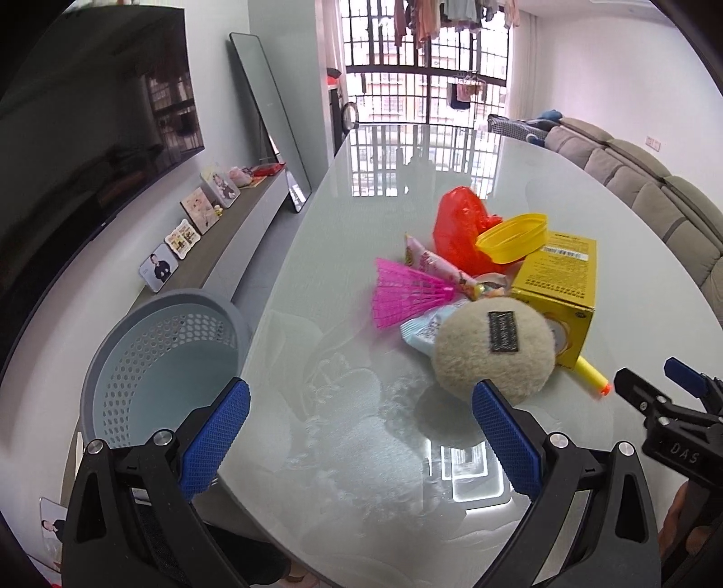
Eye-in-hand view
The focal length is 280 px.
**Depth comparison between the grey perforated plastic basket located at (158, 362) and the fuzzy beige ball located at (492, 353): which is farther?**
The grey perforated plastic basket

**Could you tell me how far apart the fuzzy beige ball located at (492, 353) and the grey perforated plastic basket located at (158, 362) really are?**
About 43.8 centimeters

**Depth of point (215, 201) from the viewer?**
About 120.4 centimeters

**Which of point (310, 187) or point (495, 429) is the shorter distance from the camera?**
Point (495, 429)

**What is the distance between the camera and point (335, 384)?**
About 20.0 centimeters

